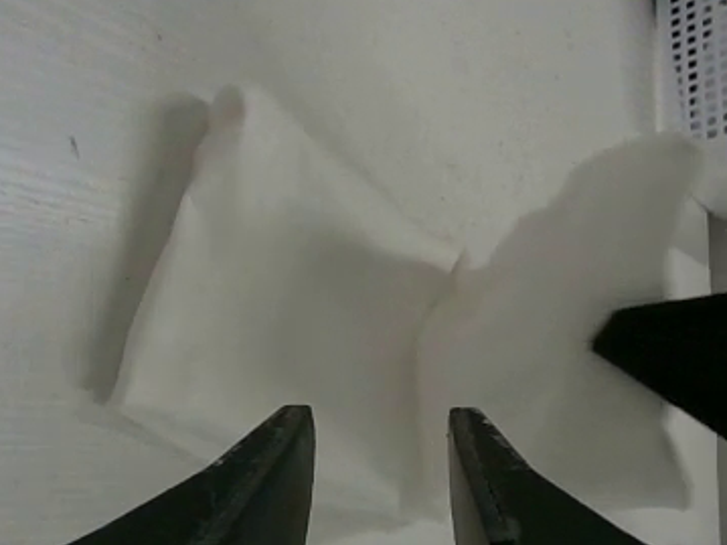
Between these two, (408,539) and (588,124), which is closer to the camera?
(408,539)

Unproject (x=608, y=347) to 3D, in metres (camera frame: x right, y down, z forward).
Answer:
(0.062, 0.019, 0.197)

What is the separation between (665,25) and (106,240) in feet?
1.912

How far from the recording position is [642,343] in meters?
0.192

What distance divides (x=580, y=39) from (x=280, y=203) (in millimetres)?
335

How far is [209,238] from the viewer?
0.261 metres

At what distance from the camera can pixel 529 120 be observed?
46.6cm

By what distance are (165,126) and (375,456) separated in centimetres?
15.1

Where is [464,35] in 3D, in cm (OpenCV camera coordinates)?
(5.3, -12.1, 41.4)

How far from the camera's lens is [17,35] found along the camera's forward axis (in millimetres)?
219

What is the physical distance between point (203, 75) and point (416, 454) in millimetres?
176

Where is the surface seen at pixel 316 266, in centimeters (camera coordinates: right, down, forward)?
(-1.7, -0.2, 30.1)

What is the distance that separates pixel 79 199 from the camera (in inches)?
8.97

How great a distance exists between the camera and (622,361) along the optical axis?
0.194m

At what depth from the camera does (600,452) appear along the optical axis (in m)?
0.203

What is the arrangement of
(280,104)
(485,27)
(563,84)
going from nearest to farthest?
1. (280,104)
2. (485,27)
3. (563,84)

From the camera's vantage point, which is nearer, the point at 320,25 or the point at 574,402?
the point at 574,402

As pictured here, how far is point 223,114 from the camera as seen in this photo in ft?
0.901

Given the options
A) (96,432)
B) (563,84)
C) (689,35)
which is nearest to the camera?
(96,432)

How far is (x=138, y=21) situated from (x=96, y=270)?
0.262 feet

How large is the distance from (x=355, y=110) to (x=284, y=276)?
3.42 inches

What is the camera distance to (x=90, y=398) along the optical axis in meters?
0.223

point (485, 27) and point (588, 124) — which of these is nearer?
point (485, 27)
